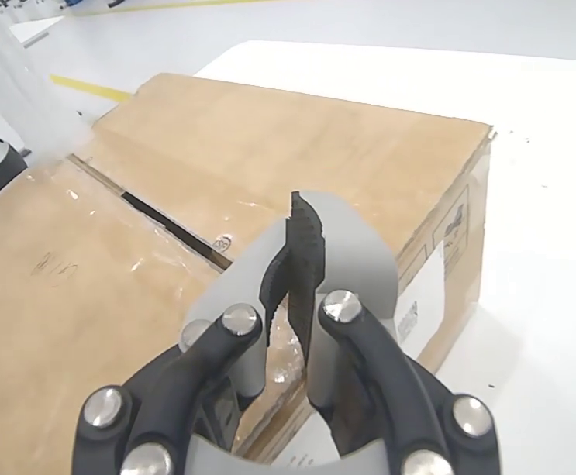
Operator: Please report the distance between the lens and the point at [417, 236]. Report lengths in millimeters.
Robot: 144 millimeters.
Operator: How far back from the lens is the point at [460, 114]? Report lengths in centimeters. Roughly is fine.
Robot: 42 centimeters.
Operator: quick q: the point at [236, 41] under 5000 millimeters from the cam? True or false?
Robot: True.
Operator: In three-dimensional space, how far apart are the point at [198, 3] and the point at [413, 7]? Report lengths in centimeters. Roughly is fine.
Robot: 230 centimeters.
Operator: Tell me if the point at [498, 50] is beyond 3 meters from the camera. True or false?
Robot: False.
